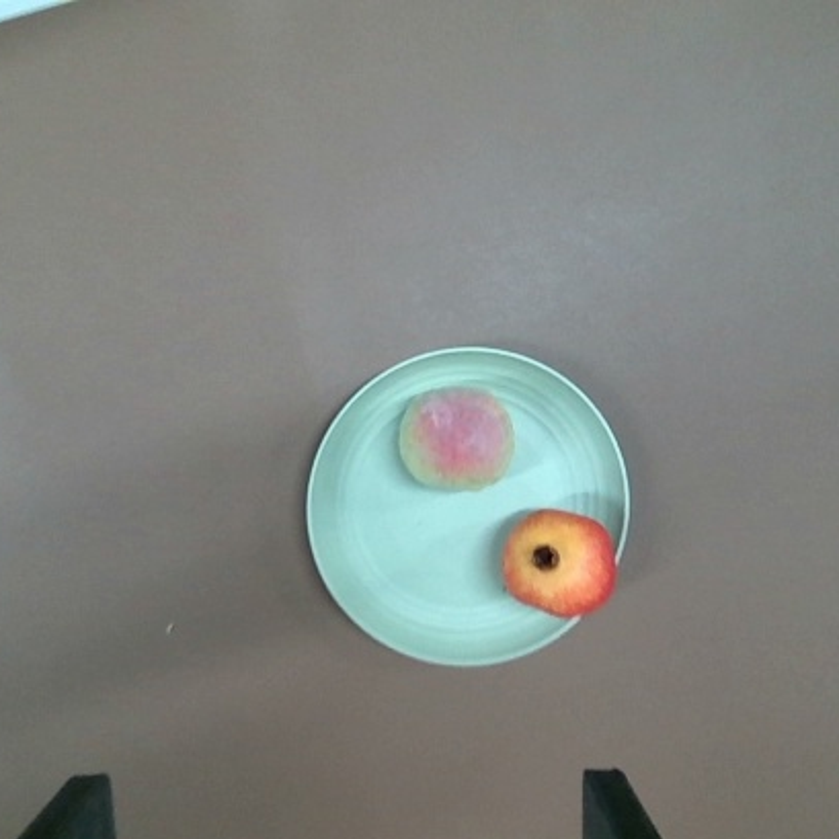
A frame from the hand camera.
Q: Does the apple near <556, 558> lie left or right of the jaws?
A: I'd say right.
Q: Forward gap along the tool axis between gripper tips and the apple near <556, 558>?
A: Still 35.1 centimeters.
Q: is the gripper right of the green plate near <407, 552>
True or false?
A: False
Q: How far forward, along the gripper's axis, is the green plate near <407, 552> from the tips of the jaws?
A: Looks like 41.6 centimeters.
